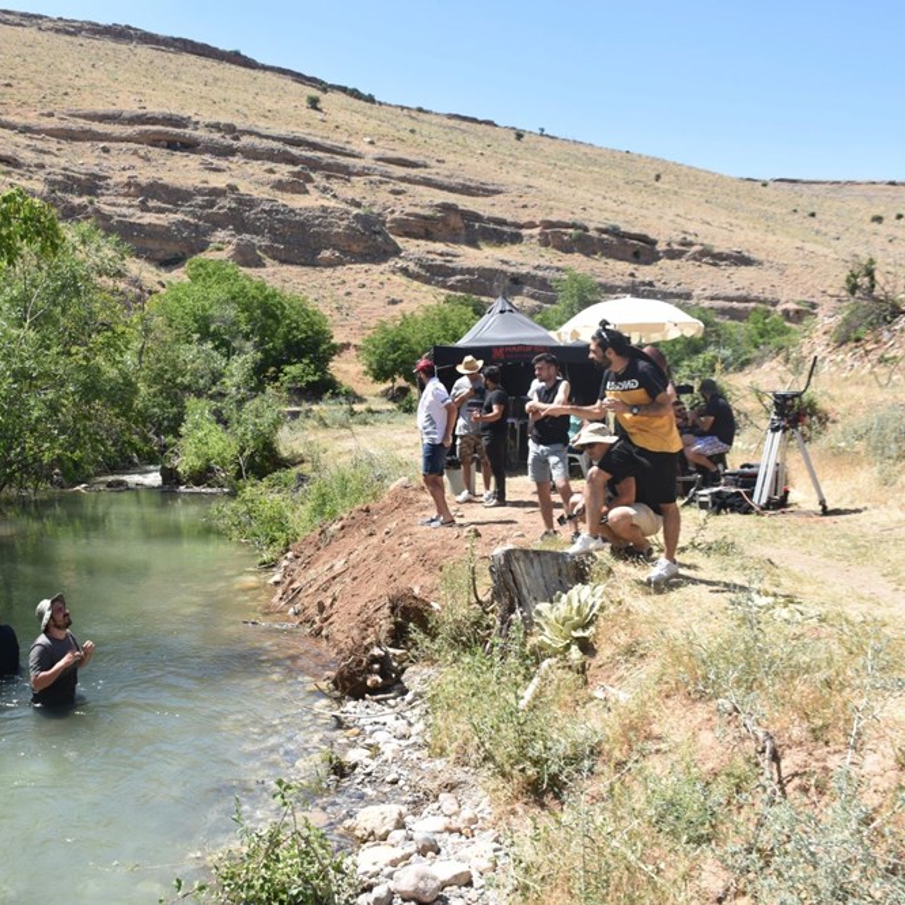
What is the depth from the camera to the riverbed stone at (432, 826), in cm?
632.8
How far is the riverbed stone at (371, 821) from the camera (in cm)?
655.1
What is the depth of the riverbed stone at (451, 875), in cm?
561.3
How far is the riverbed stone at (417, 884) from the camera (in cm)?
552.0
